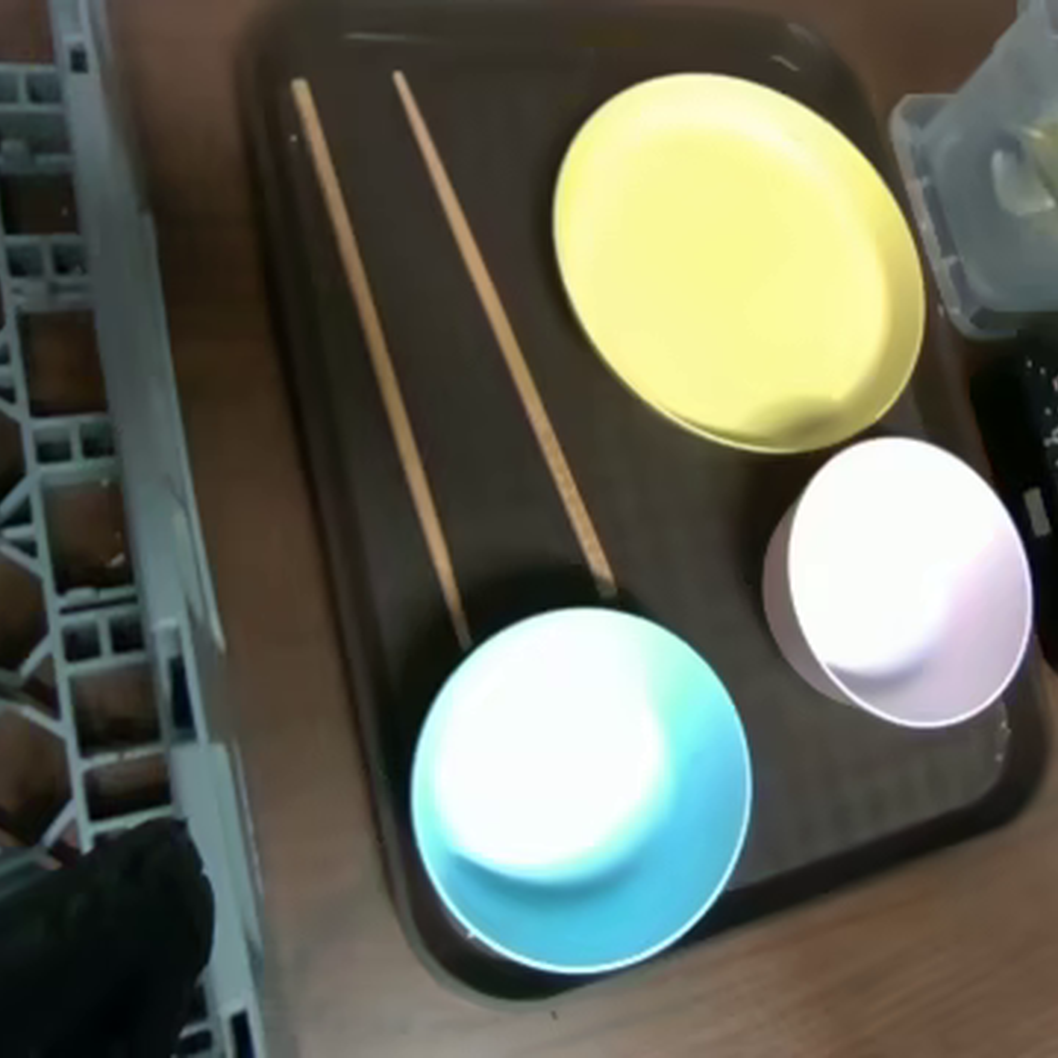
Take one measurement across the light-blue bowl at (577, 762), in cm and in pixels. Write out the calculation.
Real span ≈ 12.1 cm
Opposite edges: (581, 609), (581, 971)
Span in the image = 971 − 609 = 362 px
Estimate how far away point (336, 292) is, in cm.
37.6
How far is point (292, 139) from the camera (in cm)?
38.3
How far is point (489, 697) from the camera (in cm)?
34.9
